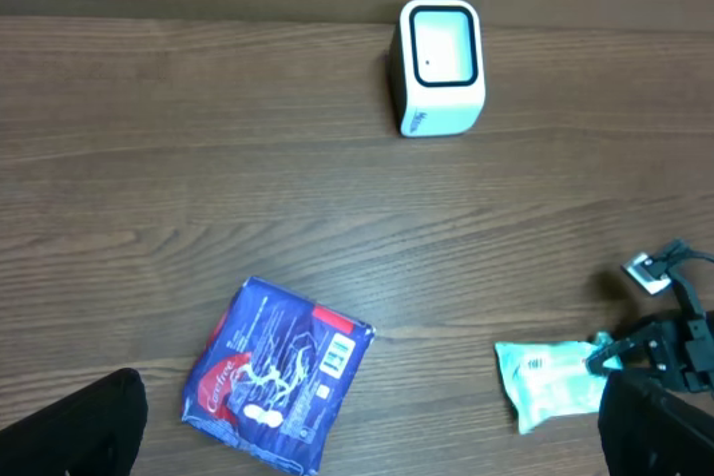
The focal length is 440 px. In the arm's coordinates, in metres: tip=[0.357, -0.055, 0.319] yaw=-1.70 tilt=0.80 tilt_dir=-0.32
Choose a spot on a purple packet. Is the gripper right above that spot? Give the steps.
Purple packet: at (276, 367)
Going straight down, the gripper lands at: (299, 389)
Offset right in the picture ≈ -0.019 m
Offset up in the picture ≈ 0.017 m
Picture right, in the arm's axes = (cos(yaw), sin(yaw)) = (cos(-1.70), sin(-1.70)) = (-0.129, -0.992)
Picture up, in the arm's axes = (-sin(yaw), cos(yaw)) = (0.992, -0.129)
Move = offset right × picture right + offset up × picture up = -0.019 × (-0.129, -0.992) + 0.017 × (0.992, -0.129) = (0.019, 0.017) m
New position = tip + move = (0.357, -0.055) + (0.019, 0.017) = (0.376, -0.038) m
Length of the move = √(0.019² + 0.017²) = 0.025 m
Lined up (within 0.02 m)? 0.025 ≥ 0.02, so no
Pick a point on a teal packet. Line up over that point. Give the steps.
Teal packet: at (552, 387)
Going straight down, the gripper lands at: (299, 389)
Offset right in the picture ≈ 0.247 m
Offset up in the picture ≈ 0.003 m
Picture right, in the arm's axes = (cos(yaw), sin(yaw)) = (cos(-1.70), sin(-1.70)) = (-0.129, -0.992)
Picture up, in the arm's axes = (-sin(yaw), cos(yaw)) = (0.992, -0.129)
Move = offset right × picture right + offset up × picture up = 0.247 × (-0.129, -0.992) + 0.003 × (0.992, -0.129) = (-0.029, -0.245) m
New position = tip + move = (0.357, -0.055) + (-0.029, -0.245) = (0.328, -0.300) m
Length of the move = √((-0.029)² + (-0.245)²) = 0.247 m
Lined up before moving (within 0.02 m)? 0.247 ≥ 0.02, so no
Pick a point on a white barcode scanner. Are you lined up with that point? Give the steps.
White barcode scanner: at (436, 74)
Going straight down, the gripper lands at: (299, 389)
Offset right in the picture ≈ 0.123 m
Offset up in the picture ≈ 0.310 m
Picture right, in the arm's axes = (cos(yaw), sin(yaw)) = (cos(-1.70), sin(-1.70)) = (-0.129, -0.992)
Picture up, in the arm's axes = (-sin(yaw), cos(yaw)) = (0.992, -0.129)
Move = offset right × picture right + offset up × picture up = 0.123 × (-0.129, -0.992) + 0.310 × (0.992, -0.129) = (0.292, -0.162) m
New position = tip + move = (0.357, -0.055) + (0.292, -0.162) = (0.649, -0.217) m
Length of the move = √(0.292² + (-0.162)²) = 0.334 m
Lined up (within 0.02 m)? 0.334 ≥ 0.02, so no
